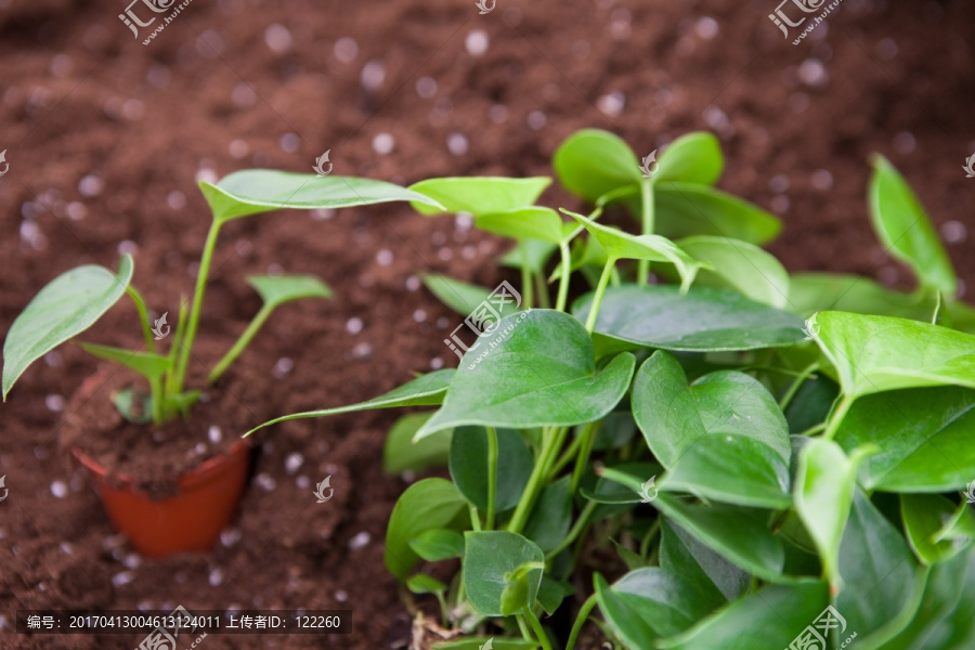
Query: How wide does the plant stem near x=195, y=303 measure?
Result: The real width of the plant stem near x=195, y=303 is roughly 4 millimeters.
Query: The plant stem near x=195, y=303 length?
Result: At its longest, the plant stem near x=195, y=303 measures roughly 78 millimeters.
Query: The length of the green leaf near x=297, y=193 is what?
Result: The longest visible dimension of the green leaf near x=297, y=193 is 93 millimeters.
